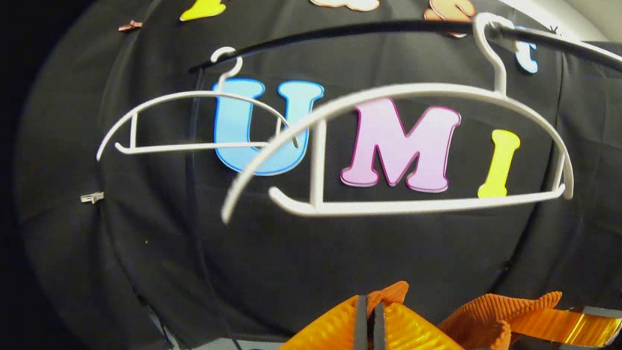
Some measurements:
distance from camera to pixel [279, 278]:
763 mm
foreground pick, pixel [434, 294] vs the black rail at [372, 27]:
the black rail at [372, 27]
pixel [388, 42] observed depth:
618 mm
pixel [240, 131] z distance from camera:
686 mm
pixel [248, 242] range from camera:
733 mm
